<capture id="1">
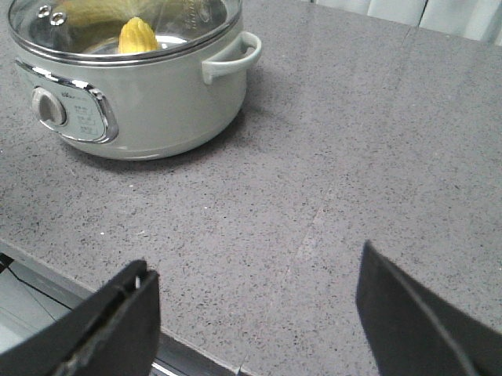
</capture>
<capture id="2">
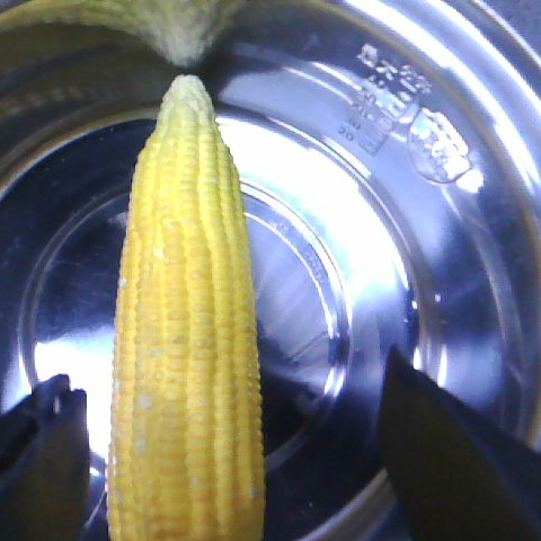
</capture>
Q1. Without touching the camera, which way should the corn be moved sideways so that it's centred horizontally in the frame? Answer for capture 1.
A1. right

